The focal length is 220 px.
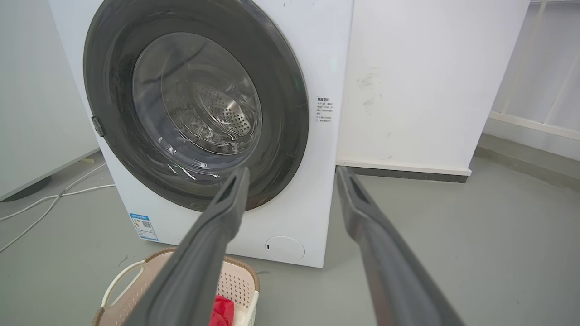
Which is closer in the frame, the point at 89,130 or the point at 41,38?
the point at 41,38

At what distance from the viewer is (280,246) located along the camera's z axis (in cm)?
63.8

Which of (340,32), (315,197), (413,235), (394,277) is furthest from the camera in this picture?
(413,235)

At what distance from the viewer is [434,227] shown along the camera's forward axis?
82.9cm

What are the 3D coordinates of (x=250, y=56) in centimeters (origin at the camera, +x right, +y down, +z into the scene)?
(-6.4, -18.0, 38.3)

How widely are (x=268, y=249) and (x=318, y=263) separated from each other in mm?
153

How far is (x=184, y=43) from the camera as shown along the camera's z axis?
43.4 centimetres

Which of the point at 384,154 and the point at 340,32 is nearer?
the point at 340,32

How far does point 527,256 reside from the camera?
0.70 meters

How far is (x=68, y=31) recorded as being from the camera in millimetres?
441

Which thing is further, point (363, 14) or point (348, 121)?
point (348, 121)

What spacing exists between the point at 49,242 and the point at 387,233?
116.5 cm

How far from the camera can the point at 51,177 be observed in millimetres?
1108

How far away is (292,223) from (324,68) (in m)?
0.38

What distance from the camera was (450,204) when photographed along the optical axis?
36.89 inches

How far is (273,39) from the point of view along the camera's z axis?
347 mm

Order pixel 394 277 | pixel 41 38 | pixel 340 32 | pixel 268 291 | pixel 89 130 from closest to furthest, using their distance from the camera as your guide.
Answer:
pixel 394 277, pixel 340 32, pixel 268 291, pixel 41 38, pixel 89 130

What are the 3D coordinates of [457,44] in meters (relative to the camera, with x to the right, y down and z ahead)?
(0.652, -0.447, 0.831)

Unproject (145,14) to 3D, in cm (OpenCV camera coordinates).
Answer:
(-24.9, -25.8, 38.2)

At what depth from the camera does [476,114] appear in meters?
0.94

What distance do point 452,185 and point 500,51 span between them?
59.2 cm

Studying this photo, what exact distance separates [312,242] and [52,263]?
0.85 metres

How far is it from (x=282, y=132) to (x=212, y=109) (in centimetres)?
20.9
